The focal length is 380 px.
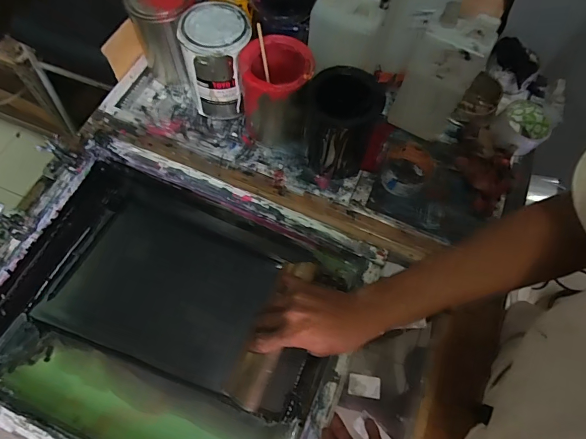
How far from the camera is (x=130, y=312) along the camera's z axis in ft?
1.696

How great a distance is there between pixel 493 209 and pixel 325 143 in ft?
0.981

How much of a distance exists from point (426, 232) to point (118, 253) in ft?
1.525

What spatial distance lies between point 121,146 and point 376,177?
1.338 feet

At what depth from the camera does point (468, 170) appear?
2.005ft

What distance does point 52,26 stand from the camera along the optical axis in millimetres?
806

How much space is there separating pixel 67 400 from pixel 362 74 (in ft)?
1.893

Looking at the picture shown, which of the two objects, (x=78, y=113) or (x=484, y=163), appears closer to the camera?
(x=484, y=163)

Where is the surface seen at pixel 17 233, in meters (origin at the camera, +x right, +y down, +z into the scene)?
(-0.374, 0.020, 0.510)

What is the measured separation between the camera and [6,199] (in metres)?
1.349

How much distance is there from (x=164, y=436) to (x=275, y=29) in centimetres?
57.2

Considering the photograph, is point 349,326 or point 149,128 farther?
point 149,128

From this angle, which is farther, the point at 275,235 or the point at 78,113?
the point at 78,113

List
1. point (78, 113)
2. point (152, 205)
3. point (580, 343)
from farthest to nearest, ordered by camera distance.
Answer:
point (78, 113) → point (152, 205) → point (580, 343)

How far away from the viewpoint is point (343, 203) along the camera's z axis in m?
0.602

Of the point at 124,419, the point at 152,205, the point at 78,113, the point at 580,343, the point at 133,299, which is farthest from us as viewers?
the point at 78,113

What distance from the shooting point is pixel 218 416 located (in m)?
0.475

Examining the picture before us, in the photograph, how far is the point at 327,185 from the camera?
2.006ft

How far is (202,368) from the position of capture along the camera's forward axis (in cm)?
49.7

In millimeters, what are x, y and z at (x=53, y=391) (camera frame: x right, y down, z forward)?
(-299, 215, 469)

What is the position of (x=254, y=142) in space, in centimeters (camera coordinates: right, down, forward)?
(-6.6, -13.0, 63.7)

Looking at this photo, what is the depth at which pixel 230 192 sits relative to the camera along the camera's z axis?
0.557 meters

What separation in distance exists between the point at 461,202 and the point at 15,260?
0.658 m
